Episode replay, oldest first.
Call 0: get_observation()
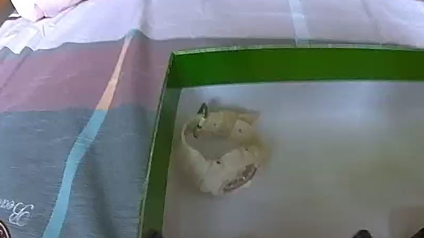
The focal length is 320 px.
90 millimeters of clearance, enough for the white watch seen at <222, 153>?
Yes
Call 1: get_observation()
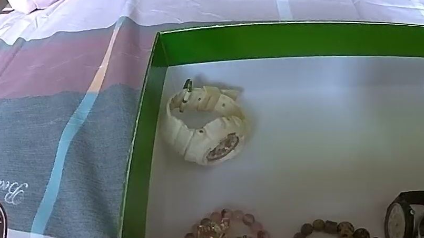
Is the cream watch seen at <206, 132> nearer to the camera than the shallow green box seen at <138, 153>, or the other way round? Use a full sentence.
The shallow green box seen at <138, 153> and the cream watch seen at <206, 132> differ in depth, and the closer of them is the shallow green box.
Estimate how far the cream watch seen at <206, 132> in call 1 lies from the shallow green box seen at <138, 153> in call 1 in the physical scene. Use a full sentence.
As the crow flies, the shallow green box seen at <138, 153> in call 1 to the cream watch seen at <206, 132> in call 1 is 53 millimeters.
